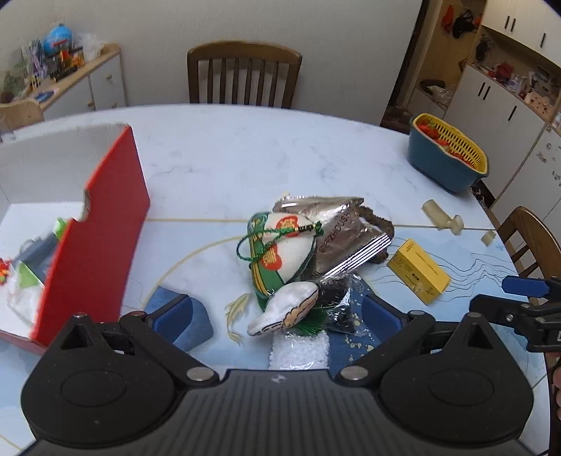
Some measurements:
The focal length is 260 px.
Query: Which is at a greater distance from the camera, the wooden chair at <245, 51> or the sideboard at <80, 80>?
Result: the wooden chair
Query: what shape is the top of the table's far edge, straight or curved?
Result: mostly straight
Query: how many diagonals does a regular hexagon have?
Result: a regular hexagon has nine diagonals.
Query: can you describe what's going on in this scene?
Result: a dark gripper reaches in over a light table with a pile of shiny packets and other small items in the middle. there's a red box with a white inside on the left and a blue basket with a yellow rim on the right. wooden chairs and white cabinets stand around the table.
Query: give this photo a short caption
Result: assorted packets piled on a table
